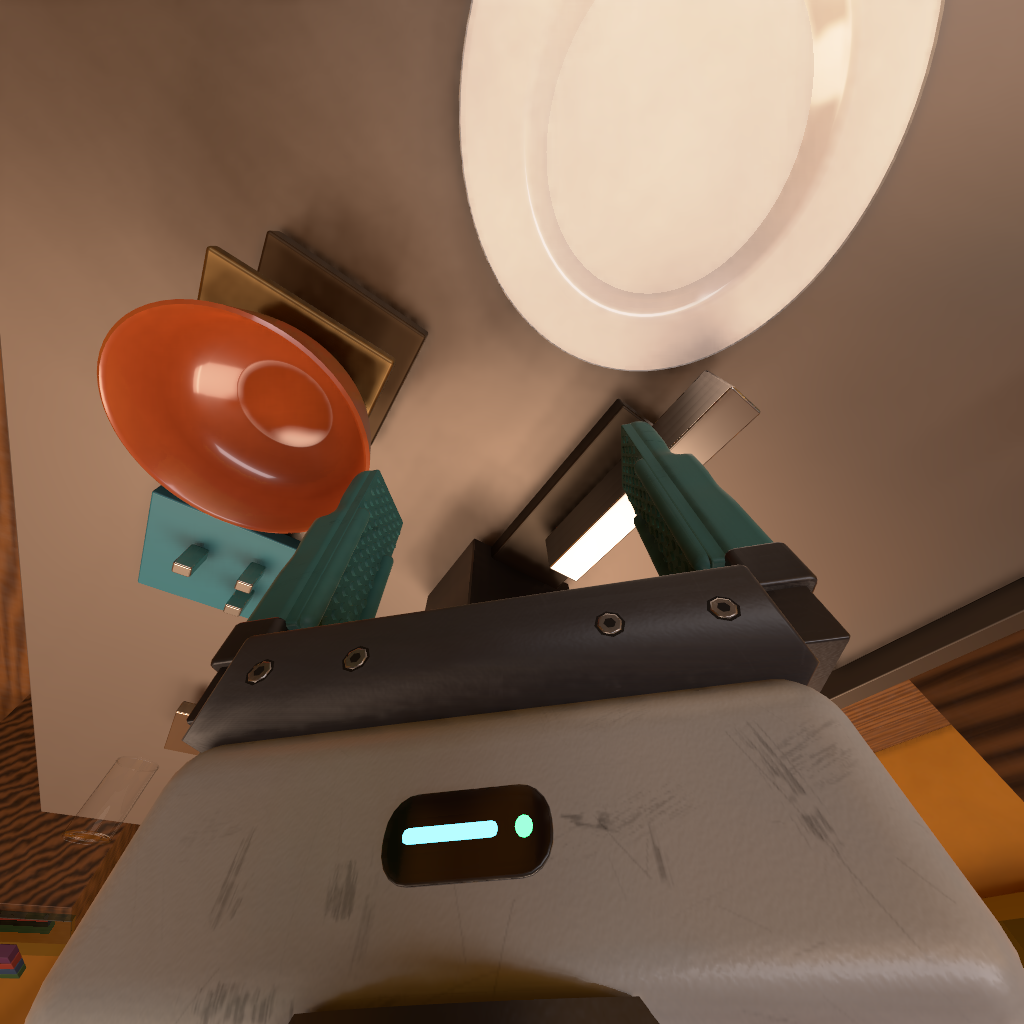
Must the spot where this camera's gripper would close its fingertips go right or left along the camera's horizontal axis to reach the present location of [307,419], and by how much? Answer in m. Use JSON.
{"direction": "left", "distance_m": 0.110}

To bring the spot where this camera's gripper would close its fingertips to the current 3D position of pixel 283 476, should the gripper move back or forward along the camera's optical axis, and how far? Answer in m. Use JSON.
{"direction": "forward", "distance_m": 0.064}

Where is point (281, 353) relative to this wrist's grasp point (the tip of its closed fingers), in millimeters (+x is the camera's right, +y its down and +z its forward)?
(-110, -64, 31)

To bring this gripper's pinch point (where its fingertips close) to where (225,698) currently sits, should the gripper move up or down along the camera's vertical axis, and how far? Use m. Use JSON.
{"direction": "down", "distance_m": 0.045}

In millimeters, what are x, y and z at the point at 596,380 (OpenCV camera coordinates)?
(63, -99, 280)

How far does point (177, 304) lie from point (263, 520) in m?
0.103

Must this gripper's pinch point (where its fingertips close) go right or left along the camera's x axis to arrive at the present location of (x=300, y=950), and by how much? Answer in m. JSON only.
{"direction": "left", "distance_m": 0.017}

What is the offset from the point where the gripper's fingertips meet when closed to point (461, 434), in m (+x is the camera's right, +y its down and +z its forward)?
(-0.037, -0.049, 0.150)

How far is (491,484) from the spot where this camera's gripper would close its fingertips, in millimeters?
179

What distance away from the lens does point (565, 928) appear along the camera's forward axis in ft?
0.113

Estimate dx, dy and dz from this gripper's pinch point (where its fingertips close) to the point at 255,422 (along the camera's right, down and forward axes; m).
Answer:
(-0.138, -0.035, 0.054)

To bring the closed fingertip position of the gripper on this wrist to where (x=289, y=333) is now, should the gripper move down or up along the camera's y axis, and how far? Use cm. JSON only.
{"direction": "up", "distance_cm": 5.6}

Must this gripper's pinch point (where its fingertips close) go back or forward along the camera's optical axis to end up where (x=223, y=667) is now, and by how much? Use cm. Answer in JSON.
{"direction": "back", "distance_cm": 7.2}

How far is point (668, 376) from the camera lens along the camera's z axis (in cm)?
28.0

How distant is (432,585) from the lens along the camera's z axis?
403 mm

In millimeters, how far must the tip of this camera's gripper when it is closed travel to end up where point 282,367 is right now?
133

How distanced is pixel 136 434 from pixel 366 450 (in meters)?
0.105

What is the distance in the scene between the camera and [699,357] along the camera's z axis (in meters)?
0.255

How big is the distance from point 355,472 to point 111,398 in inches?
3.90

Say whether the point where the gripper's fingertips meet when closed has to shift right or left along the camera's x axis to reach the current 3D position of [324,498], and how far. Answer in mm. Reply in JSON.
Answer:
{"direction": "left", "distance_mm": 102}
